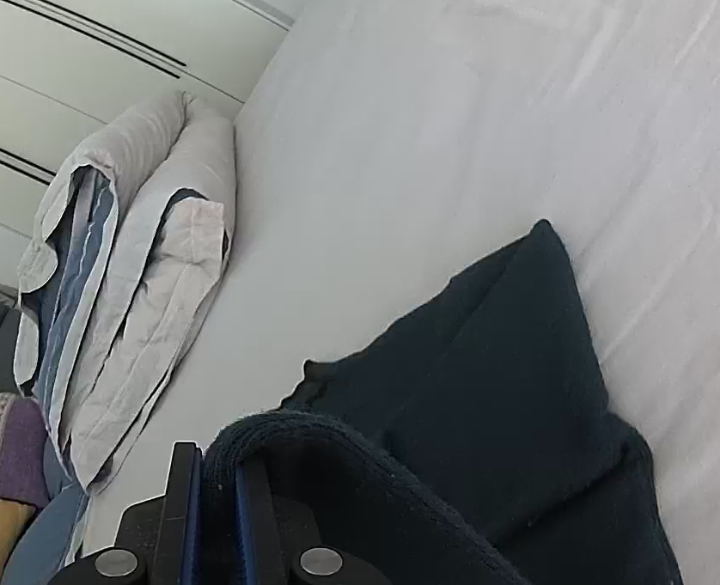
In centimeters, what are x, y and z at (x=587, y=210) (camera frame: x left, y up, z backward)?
(-13.4, 4.7, -28.5)

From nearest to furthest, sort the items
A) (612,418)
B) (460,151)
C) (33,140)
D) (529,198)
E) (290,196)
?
1. (612,418)
2. (529,198)
3. (460,151)
4. (290,196)
5. (33,140)

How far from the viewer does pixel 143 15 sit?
7.225ft

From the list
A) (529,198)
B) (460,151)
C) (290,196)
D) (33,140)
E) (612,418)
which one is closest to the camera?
(612,418)

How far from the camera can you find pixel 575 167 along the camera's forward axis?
0.306 m

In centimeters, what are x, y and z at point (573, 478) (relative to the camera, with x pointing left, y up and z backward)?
(-9.6, -7.5, -20.5)

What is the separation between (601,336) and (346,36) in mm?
800

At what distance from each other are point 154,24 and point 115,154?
5.925ft

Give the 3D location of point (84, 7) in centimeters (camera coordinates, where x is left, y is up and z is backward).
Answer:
(123.9, 144.9, -207.8)

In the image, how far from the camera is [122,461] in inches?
36.35

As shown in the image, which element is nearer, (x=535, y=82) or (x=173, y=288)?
(x=535, y=82)

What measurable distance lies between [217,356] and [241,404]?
0.163 meters

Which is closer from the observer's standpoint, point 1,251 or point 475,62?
point 475,62

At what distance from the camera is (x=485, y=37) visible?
0.458m

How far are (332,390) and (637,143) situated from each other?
283mm

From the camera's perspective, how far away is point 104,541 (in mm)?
810

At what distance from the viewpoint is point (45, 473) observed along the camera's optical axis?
127.4 centimetres

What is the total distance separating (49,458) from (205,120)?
1.075 m

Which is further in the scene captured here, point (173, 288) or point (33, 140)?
point (33, 140)

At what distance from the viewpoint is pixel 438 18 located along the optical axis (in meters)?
0.569

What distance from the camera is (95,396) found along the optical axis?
0.915 metres

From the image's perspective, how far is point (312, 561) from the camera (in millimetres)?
78

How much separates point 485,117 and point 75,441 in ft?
3.223
